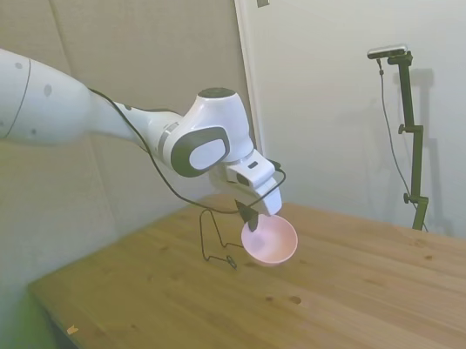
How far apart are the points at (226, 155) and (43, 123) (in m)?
0.281
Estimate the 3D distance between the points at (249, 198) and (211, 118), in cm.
20.0
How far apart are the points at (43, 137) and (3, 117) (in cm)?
4.8
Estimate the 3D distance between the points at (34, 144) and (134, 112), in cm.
19.9
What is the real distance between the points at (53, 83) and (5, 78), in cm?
4.8
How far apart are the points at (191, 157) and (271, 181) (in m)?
0.173
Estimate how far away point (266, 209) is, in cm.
68.1
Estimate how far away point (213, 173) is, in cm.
77.0
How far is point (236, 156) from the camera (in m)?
0.656
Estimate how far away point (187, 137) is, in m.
0.571
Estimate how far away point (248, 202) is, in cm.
72.1
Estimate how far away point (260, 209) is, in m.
0.699
